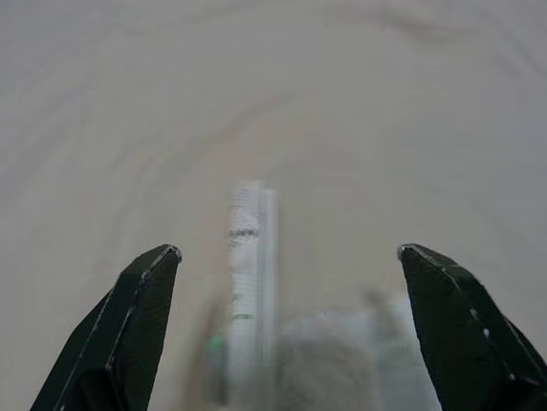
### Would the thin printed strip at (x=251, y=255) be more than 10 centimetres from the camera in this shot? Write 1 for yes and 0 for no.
1

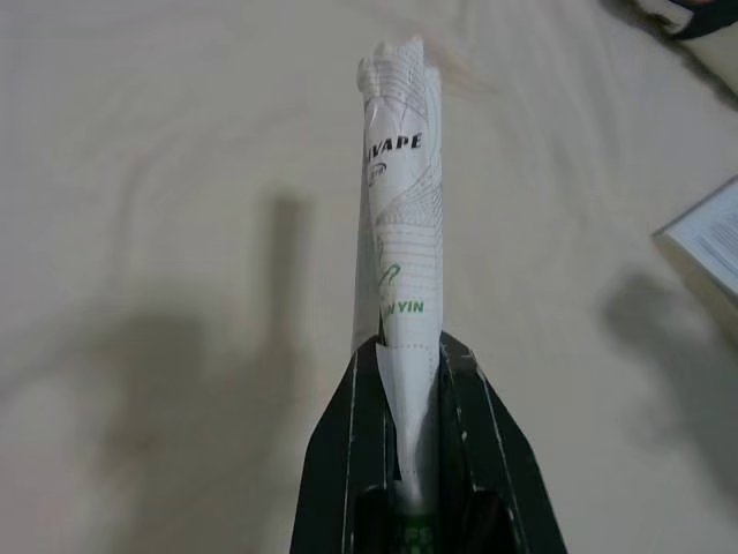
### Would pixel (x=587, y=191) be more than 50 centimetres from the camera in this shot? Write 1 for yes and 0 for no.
0

